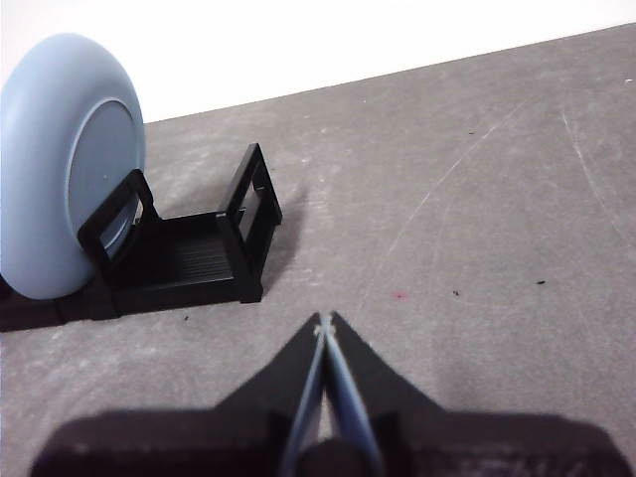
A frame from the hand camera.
(1) Which is closer to where the photo was taken from, the point at (112, 325) or the point at (606, 113)?
Solution: the point at (112, 325)
(2) distance the point at (514, 79) and the point at (501, 301)
Roughly is fine.
Solution: 414 mm
(3) Which is closer: the point at (423, 324), the point at (514, 79)?
Solution: the point at (423, 324)
(4) So how far away from us is the point at (287, 57) in this picture? Roughly is fine.
Solution: 738 mm
(5) From the point at (423, 324), how far is the point at (485, 336)? Roughly is fine.
Solution: 37 mm
